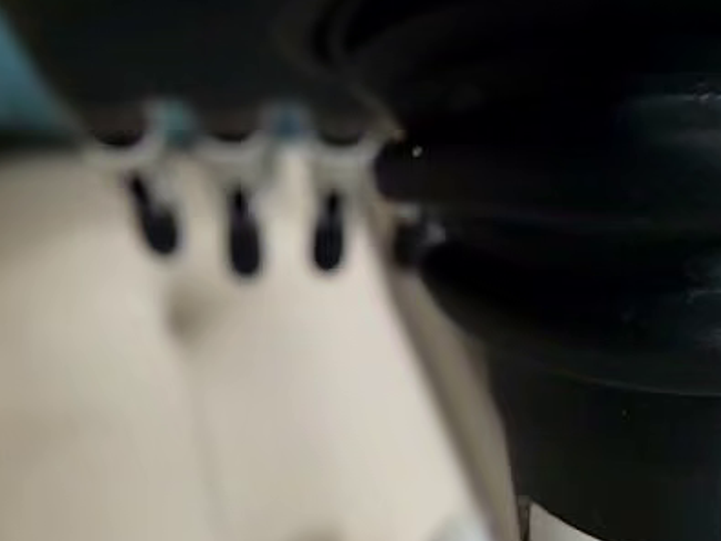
What's the distance to the spot at x=201, y=94 from the camera position?

4 in.

Please determine how far apart the spot at x=94, y=79 and the spot at x=433, y=194 are.

2 in.

Tell me: the spot at x=513, y=198 or the spot at x=73, y=74, which is nearer the camera?

The spot at x=513, y=198.

The spot at x=325, y=33 — depth?

3 in.

Say whether the spot at x=557, y=353 is located less than 2 in from the camera that shot this.

No.

Work out how far the spot at x=433, y=194 is from the camera's viewpoint.

3 in.

Could you estimate how far the spot at x=94, y=79 is from the camera?

4 in.

